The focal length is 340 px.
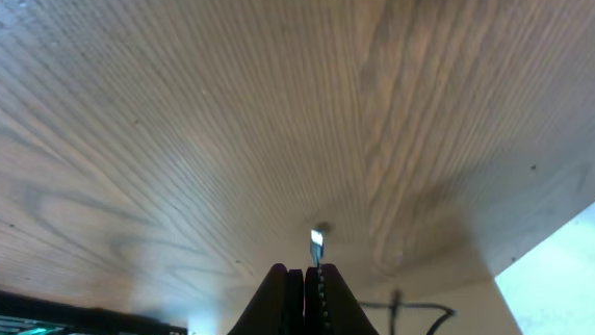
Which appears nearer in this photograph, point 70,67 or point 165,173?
point 70,67

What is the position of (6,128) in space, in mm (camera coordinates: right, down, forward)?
(-148, -20, 174)

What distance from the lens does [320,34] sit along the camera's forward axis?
0.162 m

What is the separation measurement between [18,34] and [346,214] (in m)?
0.290

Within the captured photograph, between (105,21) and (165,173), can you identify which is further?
(165,173)

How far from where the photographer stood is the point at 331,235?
0.395 metres

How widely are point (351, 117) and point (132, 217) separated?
0.191 m

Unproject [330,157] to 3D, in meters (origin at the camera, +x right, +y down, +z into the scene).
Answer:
(0.025, -0.007, 0.253)

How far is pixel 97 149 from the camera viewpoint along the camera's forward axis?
7.81 inches

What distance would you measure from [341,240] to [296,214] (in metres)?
0.113

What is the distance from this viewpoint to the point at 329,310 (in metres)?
0.067

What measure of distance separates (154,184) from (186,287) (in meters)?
0.269

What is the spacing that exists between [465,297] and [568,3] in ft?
3.035

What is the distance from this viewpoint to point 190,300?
513 mm

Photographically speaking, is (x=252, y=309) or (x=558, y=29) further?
(x=558, y=29)

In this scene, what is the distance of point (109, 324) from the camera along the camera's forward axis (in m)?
0.485

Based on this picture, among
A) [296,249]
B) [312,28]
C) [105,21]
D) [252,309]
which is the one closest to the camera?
[252,309]

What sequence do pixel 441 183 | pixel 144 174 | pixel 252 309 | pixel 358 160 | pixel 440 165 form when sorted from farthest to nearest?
pixel 441 183
pixel 440 165
pixel 358 160
pixel 144 174
pixel 252 309

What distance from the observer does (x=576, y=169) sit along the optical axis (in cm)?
37.2

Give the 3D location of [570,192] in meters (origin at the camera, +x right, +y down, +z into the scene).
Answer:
(0.366, 0.034, 0.440)

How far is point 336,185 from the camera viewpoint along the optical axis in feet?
0.964

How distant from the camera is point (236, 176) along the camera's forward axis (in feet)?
0.824

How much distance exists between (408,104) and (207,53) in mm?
130
